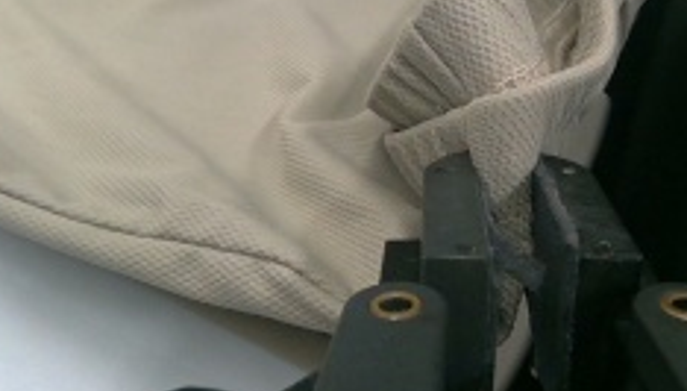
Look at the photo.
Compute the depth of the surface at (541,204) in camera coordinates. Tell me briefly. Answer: 4 inches.
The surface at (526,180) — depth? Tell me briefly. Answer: 4 inches or so.
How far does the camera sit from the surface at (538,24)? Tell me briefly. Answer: The surface at (538,24) sits about 5 inches away.
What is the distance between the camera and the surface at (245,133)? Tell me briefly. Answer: Approximately 7 inches.
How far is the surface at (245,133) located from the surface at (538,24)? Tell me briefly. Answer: Somewhere around 3 inches.
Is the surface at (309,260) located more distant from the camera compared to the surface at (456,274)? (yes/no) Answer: yes
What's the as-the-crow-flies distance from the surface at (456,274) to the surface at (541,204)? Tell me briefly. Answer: Around 1 inch, point to point.
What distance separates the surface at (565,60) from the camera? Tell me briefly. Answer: Roughly 5 inches from the viewpoint.
